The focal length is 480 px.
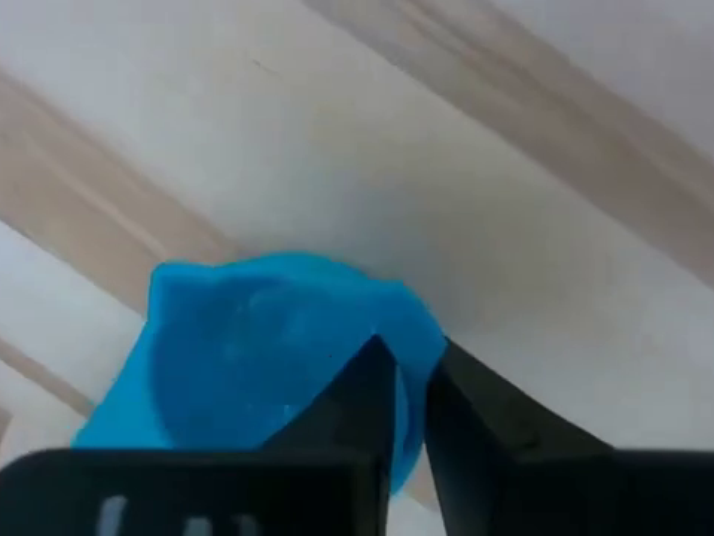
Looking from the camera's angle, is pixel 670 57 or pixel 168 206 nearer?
pixel 670 57

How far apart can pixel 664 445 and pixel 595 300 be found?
0.152 ft

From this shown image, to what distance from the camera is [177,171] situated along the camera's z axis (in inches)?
4.86

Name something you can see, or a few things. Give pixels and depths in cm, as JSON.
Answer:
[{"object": "light blue measuring cup", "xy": [258, 365], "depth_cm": 10.9}]

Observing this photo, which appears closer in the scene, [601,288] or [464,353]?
[464,353]

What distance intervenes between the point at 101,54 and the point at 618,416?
6.23 inches

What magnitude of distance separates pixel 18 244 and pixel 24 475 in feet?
0.428

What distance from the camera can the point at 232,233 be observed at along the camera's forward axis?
0.126 m

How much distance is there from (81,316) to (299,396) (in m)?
0.079

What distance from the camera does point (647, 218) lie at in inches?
4.21

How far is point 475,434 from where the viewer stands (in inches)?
2.78

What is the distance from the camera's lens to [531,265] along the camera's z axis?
0.378ft

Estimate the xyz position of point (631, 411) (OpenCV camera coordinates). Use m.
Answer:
(0.071, 0.037, 0.123)

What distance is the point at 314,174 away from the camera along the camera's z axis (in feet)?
0.385

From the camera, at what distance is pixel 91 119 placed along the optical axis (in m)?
0.123

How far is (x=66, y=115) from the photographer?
4.86 inches

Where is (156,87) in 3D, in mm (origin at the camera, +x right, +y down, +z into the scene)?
(-48, -44, 117)

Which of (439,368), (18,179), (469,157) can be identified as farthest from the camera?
(18,179)
